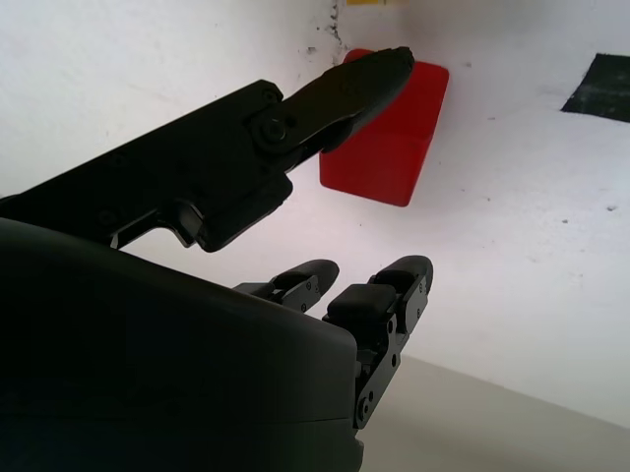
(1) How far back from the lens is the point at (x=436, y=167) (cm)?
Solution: roughly 23.0 centimeters
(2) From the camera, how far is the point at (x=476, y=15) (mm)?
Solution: roughly 147 millimeters
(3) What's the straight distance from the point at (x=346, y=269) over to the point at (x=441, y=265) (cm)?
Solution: roughly 11.3 centimeters
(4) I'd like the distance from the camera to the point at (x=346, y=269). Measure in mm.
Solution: roughly 418 millimeters
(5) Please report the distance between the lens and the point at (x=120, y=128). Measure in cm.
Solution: roughly 31.0 centimeters
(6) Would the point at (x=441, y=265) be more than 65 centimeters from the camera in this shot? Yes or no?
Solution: no
